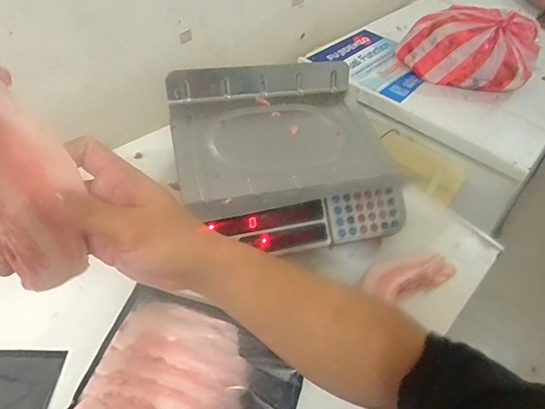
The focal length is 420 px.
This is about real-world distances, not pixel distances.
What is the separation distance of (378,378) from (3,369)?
44.4 centimetres

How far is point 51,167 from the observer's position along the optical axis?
0.295m

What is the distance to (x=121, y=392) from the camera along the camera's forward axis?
0.498 m

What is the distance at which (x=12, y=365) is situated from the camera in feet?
1.801

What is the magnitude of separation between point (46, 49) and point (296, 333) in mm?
645

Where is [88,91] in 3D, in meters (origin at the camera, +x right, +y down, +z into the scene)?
(-0.339, -0.211, 0.801)

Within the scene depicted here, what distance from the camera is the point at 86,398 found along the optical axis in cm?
50.0

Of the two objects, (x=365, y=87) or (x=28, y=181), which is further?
(x=365, y=87)

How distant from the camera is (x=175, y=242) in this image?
1.055 feet

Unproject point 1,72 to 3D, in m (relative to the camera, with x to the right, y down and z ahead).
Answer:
(-0.163, -0.081, 0.266)

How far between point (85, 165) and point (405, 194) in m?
0.521

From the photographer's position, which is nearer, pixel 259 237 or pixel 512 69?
pixel 259 237

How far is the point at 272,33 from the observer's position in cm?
112.9

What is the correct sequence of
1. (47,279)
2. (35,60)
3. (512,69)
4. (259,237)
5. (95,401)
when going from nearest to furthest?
(47,279) → (95,401) → (259,237) → (35,60) → (512,69)

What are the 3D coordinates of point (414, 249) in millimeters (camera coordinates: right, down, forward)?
(241, 76, 704)

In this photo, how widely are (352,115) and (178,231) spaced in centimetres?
52.0

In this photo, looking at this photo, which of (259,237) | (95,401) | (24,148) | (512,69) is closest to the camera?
(24,148)

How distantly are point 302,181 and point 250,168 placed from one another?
8.4cm

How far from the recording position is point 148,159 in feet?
2.706

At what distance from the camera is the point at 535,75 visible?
3.484 feet

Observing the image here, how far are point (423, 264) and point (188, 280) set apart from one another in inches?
15.98

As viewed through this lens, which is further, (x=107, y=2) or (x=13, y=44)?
(x=107, y=2)

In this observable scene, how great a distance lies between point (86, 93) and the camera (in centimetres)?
79.8
